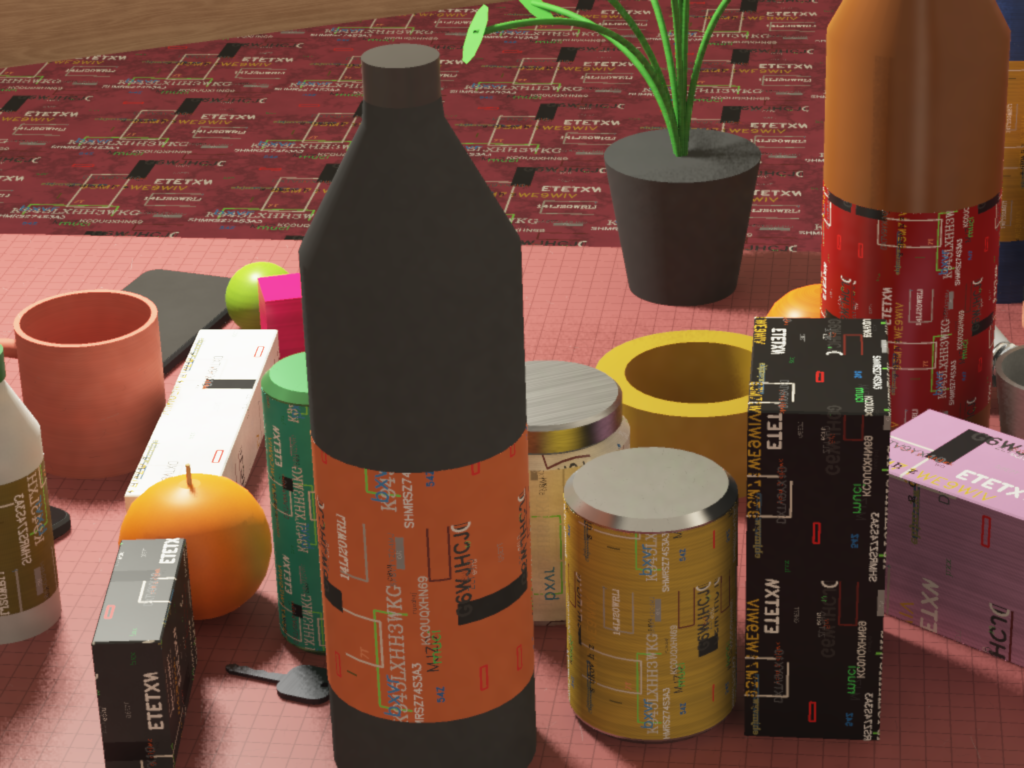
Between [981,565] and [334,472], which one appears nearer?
[334,472]

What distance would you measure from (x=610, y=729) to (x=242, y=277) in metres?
0.483

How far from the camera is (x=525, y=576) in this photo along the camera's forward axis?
106.3 cm

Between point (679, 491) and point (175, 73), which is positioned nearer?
point (679, 491)

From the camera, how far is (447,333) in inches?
38.86

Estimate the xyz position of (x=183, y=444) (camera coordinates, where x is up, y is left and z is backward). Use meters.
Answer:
(-0.031, 0.167, -1.309)

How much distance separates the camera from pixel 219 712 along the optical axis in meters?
1.145

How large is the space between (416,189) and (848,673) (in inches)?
11.42

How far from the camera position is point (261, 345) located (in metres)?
1.417

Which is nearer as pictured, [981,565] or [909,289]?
[981,565]

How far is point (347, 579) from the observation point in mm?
1044

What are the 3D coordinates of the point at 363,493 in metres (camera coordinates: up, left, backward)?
(-0.043, 0.059, -1.019)

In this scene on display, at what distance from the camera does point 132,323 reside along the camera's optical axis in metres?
1.389

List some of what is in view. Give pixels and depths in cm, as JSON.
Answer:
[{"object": "bottle", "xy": [419, 440], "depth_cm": 100.4}, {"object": "key", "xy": [292, 683], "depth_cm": 115.9}]

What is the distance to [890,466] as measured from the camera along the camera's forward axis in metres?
1.178

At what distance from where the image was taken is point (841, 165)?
4.118ft

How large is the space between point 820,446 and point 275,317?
1.562ft

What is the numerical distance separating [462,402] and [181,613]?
207mm
